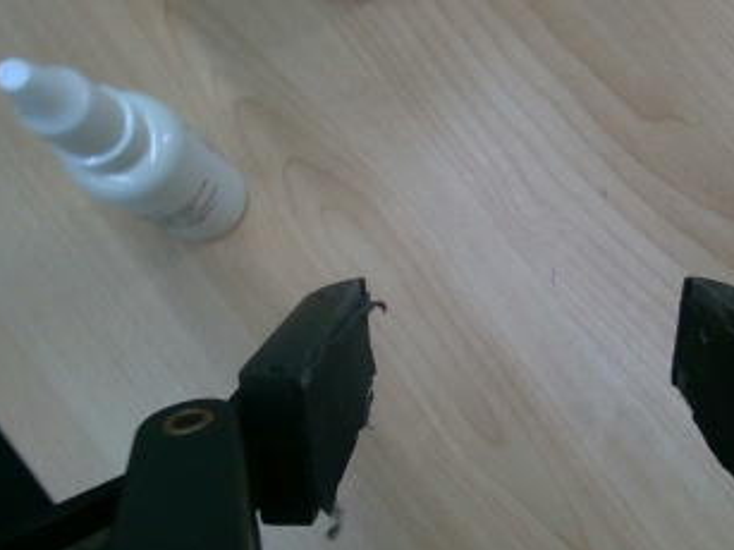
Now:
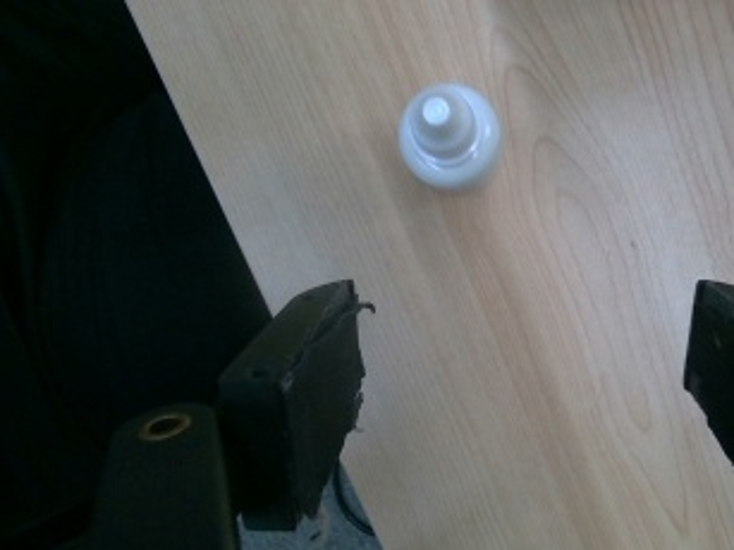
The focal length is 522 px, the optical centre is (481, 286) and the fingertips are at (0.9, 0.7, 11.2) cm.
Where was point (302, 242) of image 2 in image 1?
[37, 342]
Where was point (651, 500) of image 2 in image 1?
[535, 528]
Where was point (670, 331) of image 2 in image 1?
[489, 322]
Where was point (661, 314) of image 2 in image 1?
[473, 308]
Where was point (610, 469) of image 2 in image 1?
[474, 505]
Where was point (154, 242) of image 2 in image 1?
out of view
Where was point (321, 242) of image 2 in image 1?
[61, 335]
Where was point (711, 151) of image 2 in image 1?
[466, 129]
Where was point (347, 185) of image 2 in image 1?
[83, 262]
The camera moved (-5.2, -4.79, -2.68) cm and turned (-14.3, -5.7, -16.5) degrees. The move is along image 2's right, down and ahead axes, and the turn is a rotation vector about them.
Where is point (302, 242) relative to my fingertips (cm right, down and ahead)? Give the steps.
In image 1: (37, 342)
Lens distortion: small
Corrected for the turn = (37, 342) rotated by (14.3, 5.7, 16.5) degrees = (127, 97)
Parallax in x = 127 - 302 = -175 px
Pixels from centre = 127 - 481 = -354 px
Depth = (focal length * move right - pixels from centre * move ahead) / parallax = (522 * (-5.2) - (-354) * (-2.68)) / (-175) = (-2714.4 - 948.72) / (-175) = -3663.12 / (-175) = 20.9 cm
Right of the camera = (x - centre x) * depth / focal length = (302 - 481) * 20.9 / 522 = -7.2 cm
Down from the camera = (y - centre y) * depth / focal length = (242 - 286) * 20.9 / 522 = -1.8 cm
From the fingertips = (right, down, depth) - fingertips = (-7.2, -1.8, 20.9) - (0.9, 0.7, 11.2) = (-8.1, -2.5, 9.7) cm
Between the fingers? no
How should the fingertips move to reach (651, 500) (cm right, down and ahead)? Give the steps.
In image 1: (535, 528)
Lens distortion: small
Corrected for the turn = (535, 528) rotated by (14.3, 5.7, 16.5) degrees = (533, 398)
Parallax in x = 533 - 651 = -118 px
Pixels from centre = 533 - 481 = 52 px
Depth = (focal length * move right - pixels from centre * move ahead) / parallax = (522 * (-5.2) - 52 * (-2.68)) / (-118) = (-2714.4 - (-139.36)) / (-118) = -2575.04 / (-118) = 21.8 cm
Right of the camera = (x - centre x) * depth / focal length = (651 - 481) * 21.8 / 522 = 7.1 cm
Down from the camera = (y - centre y) * depth / focal length = (500 - 286) * 21.8 / 522 = 8.9 cm
From the fingertips = (right, down, depth) - fingertips = (7.1, 8.9, 21.8) - (0.9, 0.7, 11.2) = (6.2, 8.2, 10.6) cm
Between the fingers? no
